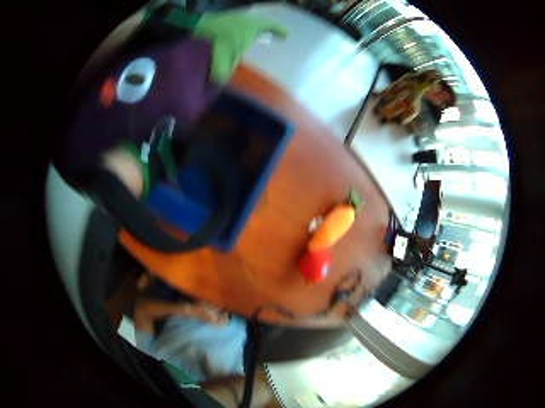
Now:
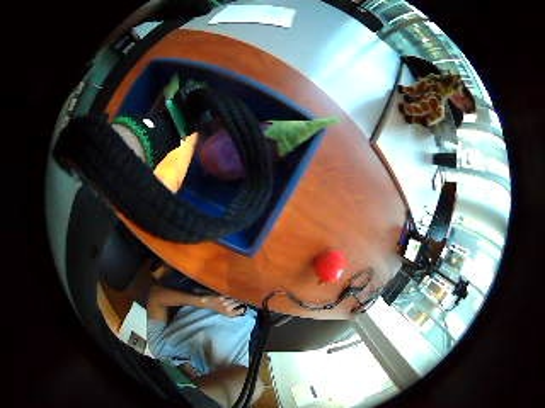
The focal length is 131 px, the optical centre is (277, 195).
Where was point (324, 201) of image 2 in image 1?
[301, 200]
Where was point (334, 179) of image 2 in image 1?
[310, 179]
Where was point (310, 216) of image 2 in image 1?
[289, 215]
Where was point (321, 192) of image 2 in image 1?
[297, 192]
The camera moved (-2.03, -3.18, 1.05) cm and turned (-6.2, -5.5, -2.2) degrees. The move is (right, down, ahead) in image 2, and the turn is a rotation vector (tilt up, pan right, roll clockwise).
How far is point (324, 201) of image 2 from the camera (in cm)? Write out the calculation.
Same point in image 1: (301, 200)
Lens distortion: small
With the camera's turn undone = (301, 200) rotated by (6.2, 5.5, 2.2) degrees = (314, 187)
Disparity in y = 187 - 201 = -14 px
Pixels from centre = 187 - 195 = -8 px
Depth = (focal length * move down - pixels from centre * move ahead) / disparity = (131 * (-3.18) - (-8) * 1.05) / (-14) = (-416.58 - (-8.4)) / (-14) = -408.18 / (-14) = 29.2 cm
